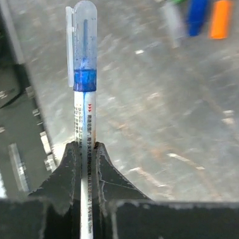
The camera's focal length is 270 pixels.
So how far away from us is the white pen at column 84, row 116 in this picture?
A. 0.134 m
B. 0.284 m
C. 1.280 m
D. 0.603 m
-> A
So how far away from us is the surface at column 178, row 187 in this picture?
A. 0.167 m
B. 0.270 m
-> B
So how far away from us is the surface at column 134, row 18 in this picture?
A. 0.292 m
B. 0.171 m
C. 0.100 m
-> A
So how far away from us is the surface at column 135, row 98 in this picture?
A. 0.293 m
B. 0.530 m
-> A
So how far away from us is the surface at column 172, row 57 in this picture?
A. 0.272 m
B. 0.441 m
-> A
So how far away from us is the surface at column 166, row 119 in this picture?
A. 0.136 m
B. 0.275 m
C. 0.557 m
D. 0.067 m
-> B
Depth of the surface at column 166, row 149 from the viewer?
A. 0.275 m
B. 0.155 m
-> A
Estimate how far the white pen at column 84, row 116 lies from the surface at column 172, row 57 in the physical scene.
A. 0.110 m
B. 0.165 m
C. 0.245 m
D. 0.365 m
-> B
